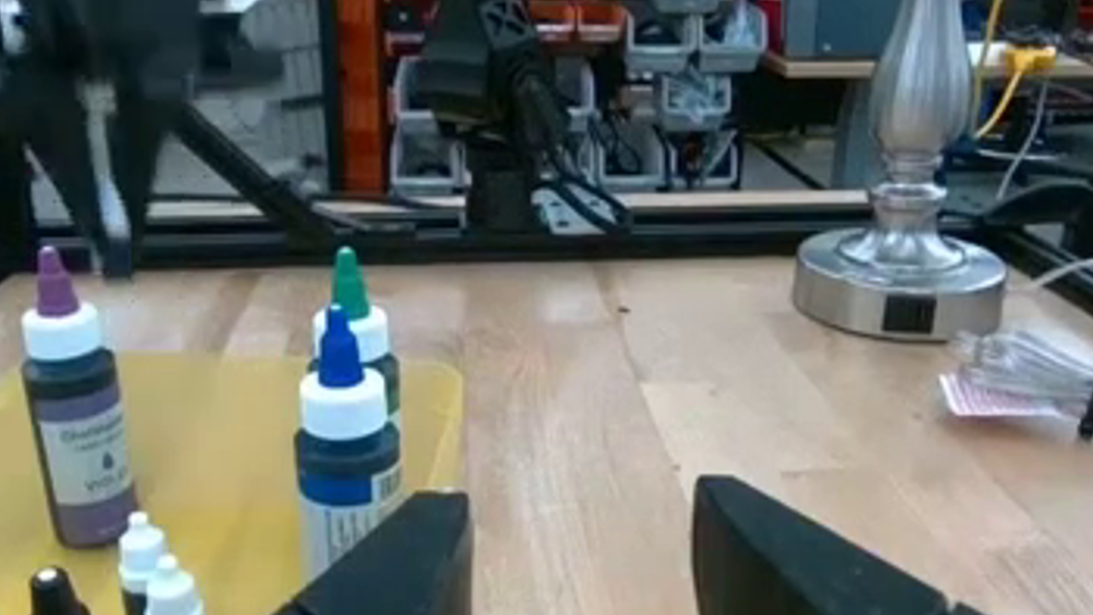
To slide the lamp toward the purple-tipped bottle at column 67, row 369, which way do I push it, left or right, from the camera's view?
Options: right | left
left
Mirror this picture across its horizontal midline: is the lamp now right or left of centre?
Options: left | right
right
If the purple-tipped bottle at column 67, row 369 started tipping sideways toward the blue-tipped bottle at column 345, row 444, which side of the purple-tipped bottle at column 67, row 369, left or right as the camera sees it, would need a brace?
Options: left | right
right
With the camera held level facing north, which way from centre lies the blue-tipped bottle at column 345, row 444, west or east?
Options: east | west
west
Suppose a cable pulls the blue-tipped bottle at column 345, row 444 and the lamp toward the lens at the same speed. Does the blue-tipped bottle at column 345, row 444 arrive first?
Options: no | yes
yes
